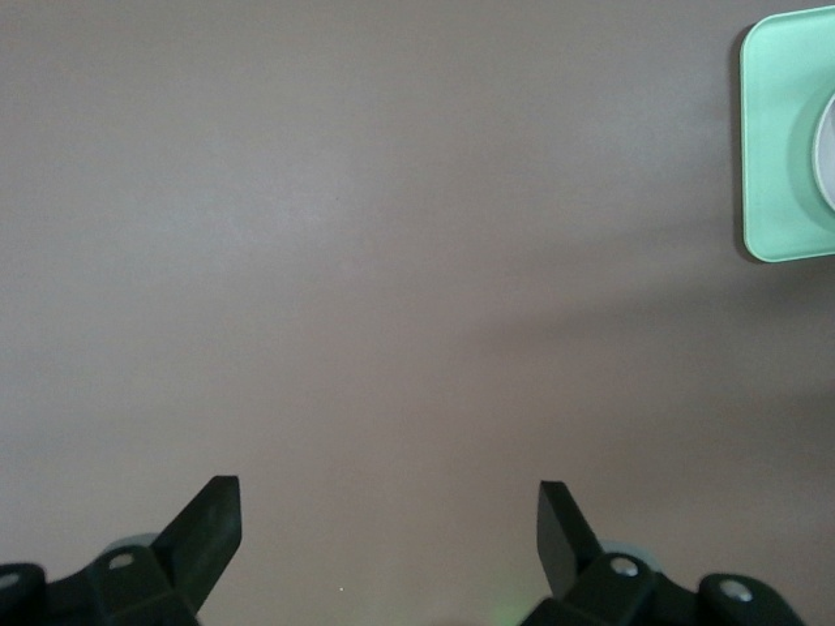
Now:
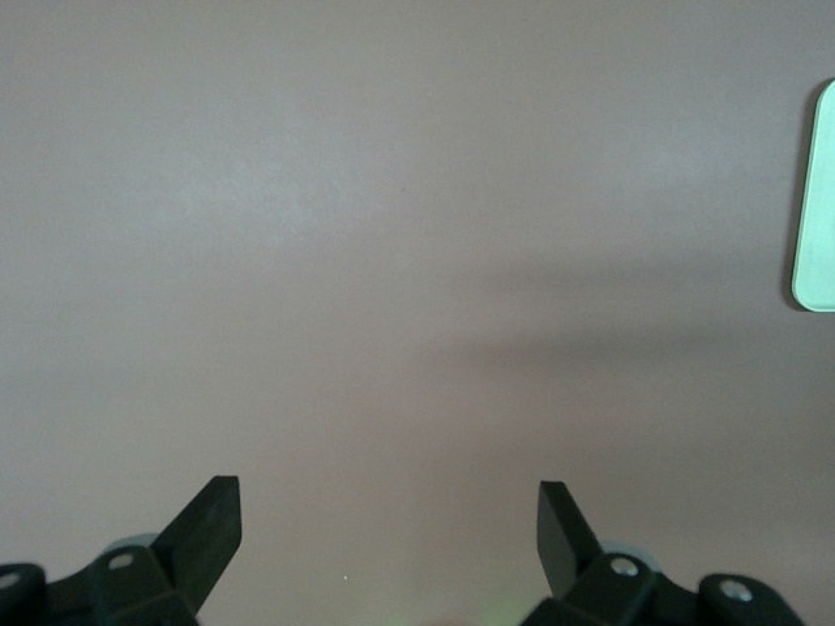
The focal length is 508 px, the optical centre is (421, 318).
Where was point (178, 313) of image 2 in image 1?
[138, 351]
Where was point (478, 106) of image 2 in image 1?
[399, 105]
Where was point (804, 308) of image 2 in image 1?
[759, 260]
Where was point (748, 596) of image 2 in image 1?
on the gripper
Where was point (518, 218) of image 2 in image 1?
[457, 210]
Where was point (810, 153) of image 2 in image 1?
[742, 103]
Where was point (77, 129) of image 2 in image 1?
[12, 185]
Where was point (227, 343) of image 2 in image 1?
[190, 374]
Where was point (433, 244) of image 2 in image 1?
[376, 248]
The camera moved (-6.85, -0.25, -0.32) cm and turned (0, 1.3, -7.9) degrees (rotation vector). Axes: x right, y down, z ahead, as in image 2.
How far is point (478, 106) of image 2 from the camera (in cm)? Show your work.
Same point in image 1: (399, 105)
Lens distortion: small
With the camera's turn undone = (399, 105) rotated by (0, -1.3, 7.9) degrees = (417, 103)
Parallax in x = 417 - 478 = -61 px
Pixels from centre = 417 - 421 = -4 px
Depth = (focal length * move right - pixels from centre * move ahead) / parallax = (508 * (-6.85) - (-4) * (-0.32)) / (-61) = (-3479.8 - 1.28) / (-61) = -3481.08 / (-61) = 57.1 cm
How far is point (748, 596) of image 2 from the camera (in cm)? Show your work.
Same point in image 1: it moves with the camera, so can't triangulate
Depth by eye ≈ 9.4 cm
